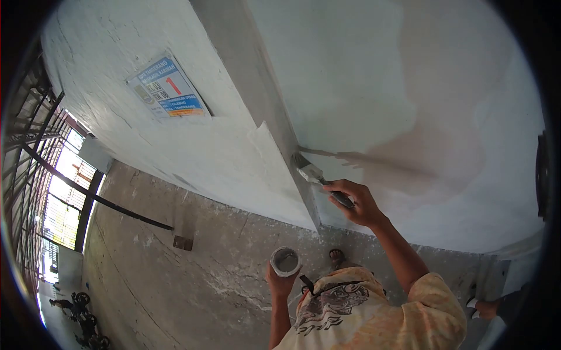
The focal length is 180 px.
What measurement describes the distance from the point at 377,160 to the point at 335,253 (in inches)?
47.19

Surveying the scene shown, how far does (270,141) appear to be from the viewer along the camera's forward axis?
39.7cm

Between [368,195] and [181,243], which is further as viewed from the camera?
[181,243]

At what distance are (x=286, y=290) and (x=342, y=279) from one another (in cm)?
18.8

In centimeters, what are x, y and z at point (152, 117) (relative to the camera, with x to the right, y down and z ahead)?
(-37.2, -17.6, 42.7)

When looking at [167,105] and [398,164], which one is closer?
[167,105]

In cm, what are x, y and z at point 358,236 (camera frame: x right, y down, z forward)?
(71.8, 52.8, 139.4)

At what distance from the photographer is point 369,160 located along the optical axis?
452 mm

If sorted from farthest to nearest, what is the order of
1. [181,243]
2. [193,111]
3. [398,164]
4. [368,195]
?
[181,243]
[398,164]
[368,195]
[193,111]

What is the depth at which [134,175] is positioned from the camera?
291.8 centimetres

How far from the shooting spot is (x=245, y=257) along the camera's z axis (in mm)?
1658

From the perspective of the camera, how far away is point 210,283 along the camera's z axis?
1.611 m

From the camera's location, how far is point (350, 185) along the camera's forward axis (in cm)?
38.9

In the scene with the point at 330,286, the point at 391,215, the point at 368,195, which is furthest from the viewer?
the point at 391,215

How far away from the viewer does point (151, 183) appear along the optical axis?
8.461ft

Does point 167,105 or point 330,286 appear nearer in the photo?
point 167,105

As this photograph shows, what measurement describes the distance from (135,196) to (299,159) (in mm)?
3526

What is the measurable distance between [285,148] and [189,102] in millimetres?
256

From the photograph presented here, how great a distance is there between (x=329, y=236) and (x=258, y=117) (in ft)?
4.669

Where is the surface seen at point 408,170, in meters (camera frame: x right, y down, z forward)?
(0.403, -0.018, 0.437)

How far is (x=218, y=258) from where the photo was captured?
1.723 metres

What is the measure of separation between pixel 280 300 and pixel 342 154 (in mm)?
491

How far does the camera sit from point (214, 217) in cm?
194.7
